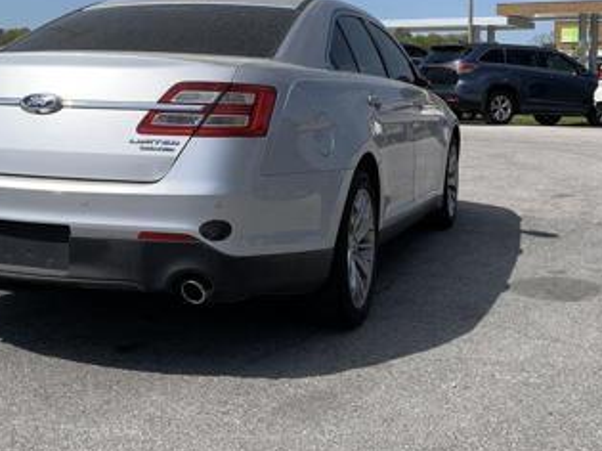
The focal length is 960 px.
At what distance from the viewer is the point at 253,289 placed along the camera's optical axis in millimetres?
3868

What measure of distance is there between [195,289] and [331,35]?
1765mm

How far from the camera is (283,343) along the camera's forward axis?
4.42 metres

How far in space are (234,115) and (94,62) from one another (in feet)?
2.07

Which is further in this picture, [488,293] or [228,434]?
[488,293]

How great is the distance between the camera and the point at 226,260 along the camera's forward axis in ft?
12.3

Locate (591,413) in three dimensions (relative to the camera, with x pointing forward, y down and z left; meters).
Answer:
(3.77, 0.69, -1.07)

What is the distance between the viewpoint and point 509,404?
3805 millimetres

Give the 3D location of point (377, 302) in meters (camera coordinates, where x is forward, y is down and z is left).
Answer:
(5.26, 0.41, -0.40)

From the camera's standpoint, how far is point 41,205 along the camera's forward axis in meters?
3.76

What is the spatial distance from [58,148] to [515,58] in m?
18.7

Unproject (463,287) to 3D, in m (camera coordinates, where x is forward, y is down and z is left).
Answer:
(5.66, 0.35, -0.92)

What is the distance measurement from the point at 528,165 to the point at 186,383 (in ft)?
28.8

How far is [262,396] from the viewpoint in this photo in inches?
148

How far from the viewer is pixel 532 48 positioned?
69.6ft

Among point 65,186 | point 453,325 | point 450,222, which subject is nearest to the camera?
point 65,186

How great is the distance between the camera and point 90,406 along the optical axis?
11.7 feet

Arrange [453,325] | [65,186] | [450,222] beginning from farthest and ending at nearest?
1. [450,222]
2. [453,325]
3. [65,186]

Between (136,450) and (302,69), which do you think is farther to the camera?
(302,69)

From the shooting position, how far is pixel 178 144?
3.71 meters

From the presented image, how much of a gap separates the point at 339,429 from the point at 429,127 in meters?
3.36

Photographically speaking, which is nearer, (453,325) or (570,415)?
(570,415)

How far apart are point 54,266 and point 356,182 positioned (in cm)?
154
